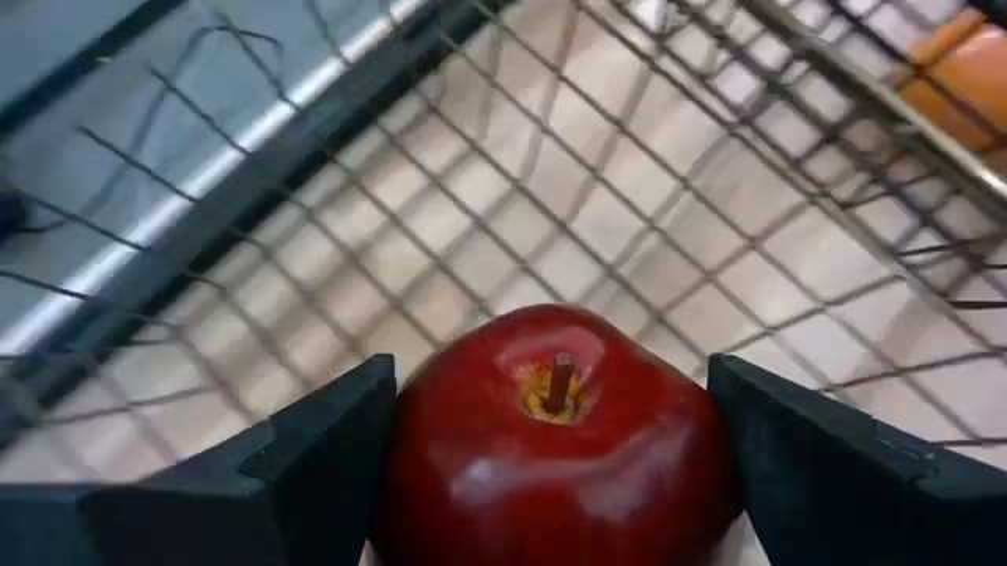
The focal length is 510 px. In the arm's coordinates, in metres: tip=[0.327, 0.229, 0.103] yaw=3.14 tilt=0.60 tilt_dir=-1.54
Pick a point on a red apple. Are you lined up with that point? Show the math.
Red apple: at (556, 441)
Going straight down, the gripper lands at: (555, 376)
Offset right in the image: about -0.001 m
Offset up in the image: about -0.012 m
Image right, in the arm's axes = (cos(yaw), sin(yaw)) = (cos(3.14), sin(3.14)) = (-1.000, 0.002)
Image up, in the arm's axes = (-sin(yaw), cos(yaw)) = (-0.002, -1.000)
Move = offset right * image right + offset up * image up = -0.001 * (-1.000, 0.002) + (-0.012) * (-0.002, -1.000) = (0.001, 0.012) m
Target = tip + move = (0.327, 0.229) + (0.001, 0.012) = (0.328, 0.241) m
Distance to move = sqrt(0.001^2 + 0.012^2) = 0.012 m
Lined up (within 0.02 m)? 0.012 < 0.02, so yes
